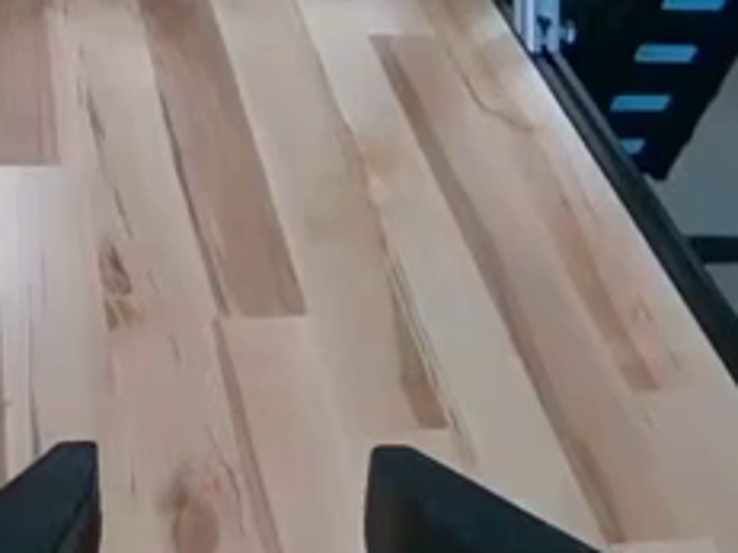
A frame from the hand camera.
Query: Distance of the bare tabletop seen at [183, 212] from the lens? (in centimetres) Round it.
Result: Its depth is about 48 cm.
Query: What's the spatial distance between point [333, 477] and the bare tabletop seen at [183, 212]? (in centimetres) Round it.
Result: About 15 cm.
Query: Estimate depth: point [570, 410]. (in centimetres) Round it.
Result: Approximately 45 cm.
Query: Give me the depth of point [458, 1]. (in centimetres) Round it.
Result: It's roughly 67 cm from the lens.
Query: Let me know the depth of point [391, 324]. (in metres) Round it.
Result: About 0.46 m from the camera.
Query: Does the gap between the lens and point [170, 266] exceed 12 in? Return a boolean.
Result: True
